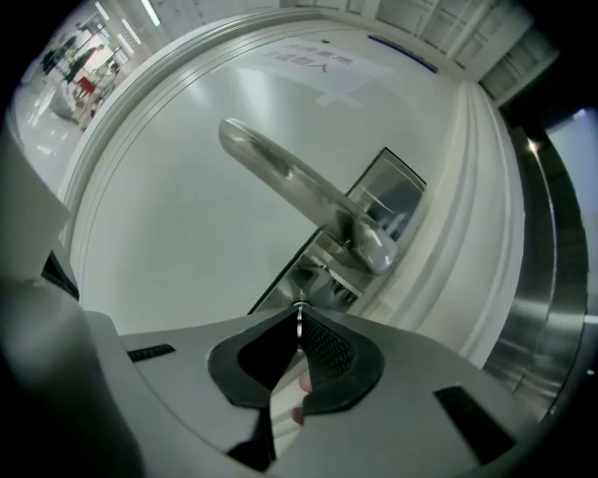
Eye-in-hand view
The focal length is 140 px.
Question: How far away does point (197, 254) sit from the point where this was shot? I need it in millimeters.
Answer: 131mm

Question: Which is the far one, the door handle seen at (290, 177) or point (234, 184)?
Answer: point (234, 184)

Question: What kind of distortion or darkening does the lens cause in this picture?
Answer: Strong fisheye curving, with dark corners.

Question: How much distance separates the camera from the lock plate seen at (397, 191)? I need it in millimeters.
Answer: 125mm

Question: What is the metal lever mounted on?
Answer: The lever is mounted on a shiny metal plate on the white door.

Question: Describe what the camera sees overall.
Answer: A grey gripper with black fingertips is in front of a white door that has a shiny metal lever handle on a metal plate. A sign with reddish writing is on the door, and part of a bright room with red items shows in the upper left. The wide lens curves everything and leaves the corners dark.

